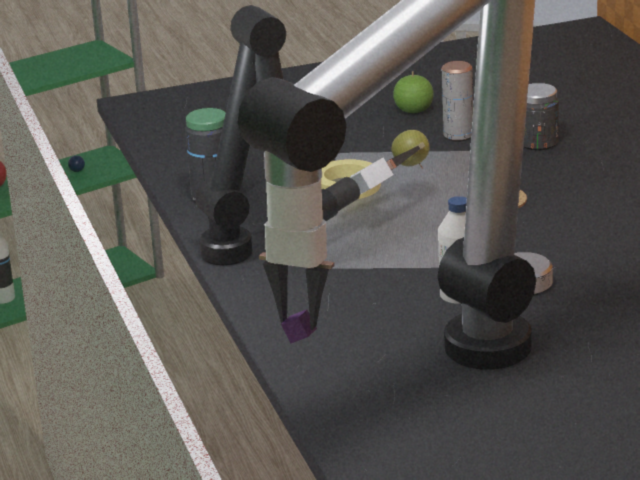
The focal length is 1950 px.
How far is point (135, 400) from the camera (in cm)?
265.3
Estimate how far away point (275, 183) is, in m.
2.415
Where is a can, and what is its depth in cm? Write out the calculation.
Location: (457, 100)
Opposite edges: (457, 61), (457, 140)
Apparent size = 140 - 61 = 79 px
True size ~ 13.9 cm
Distance = focal length * true size / apparent size = 1950 * 13.9 / 79 = 343.1 cm
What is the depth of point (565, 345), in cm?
275.3
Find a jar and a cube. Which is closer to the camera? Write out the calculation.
Jar: pixel (541, 117), depth ~ 334.3 cm
Cube: pixel (298, 326), depth ~ 250.0 cm
Compare the depths: 250.0 < 334.3
Closer: cube
